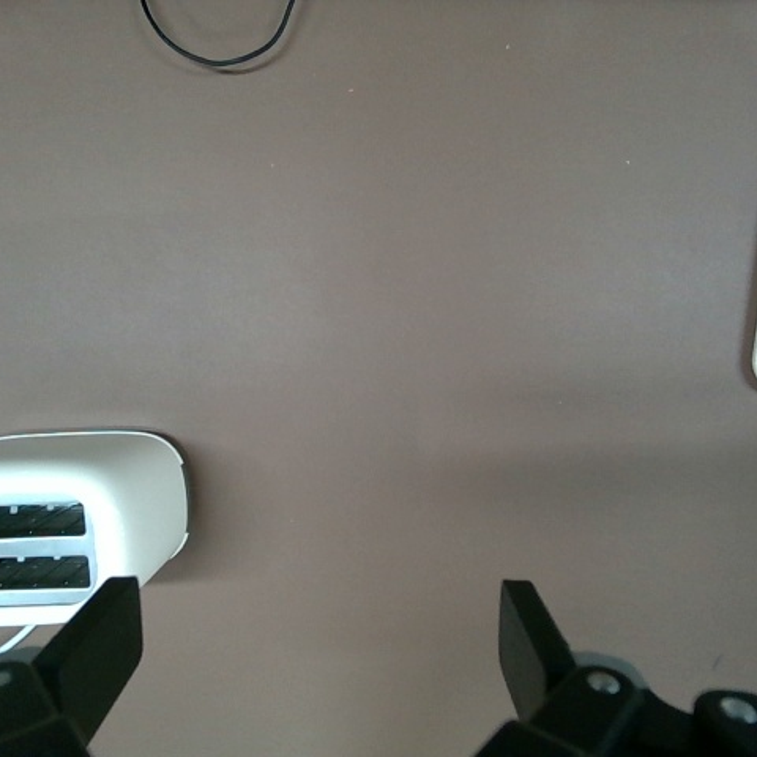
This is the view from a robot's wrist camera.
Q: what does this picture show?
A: A view past two black gripper fingers onto a mostly bare grey-brown surface, with part of a white two-slot toaster at the left and a loop of black cable at the top.
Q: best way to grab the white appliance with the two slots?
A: by its outer sides, keep out of the slots
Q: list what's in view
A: white toaster, black cable, white cord, black gripper fingers, plain grey-brown surface, edge of something white
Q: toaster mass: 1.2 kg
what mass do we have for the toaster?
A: 1.2 kg
Q: Give the straight-line distance between the toaster @ <24, 529> and the tool tip. Use millimeters. No need to be exact.
A: 411 mm
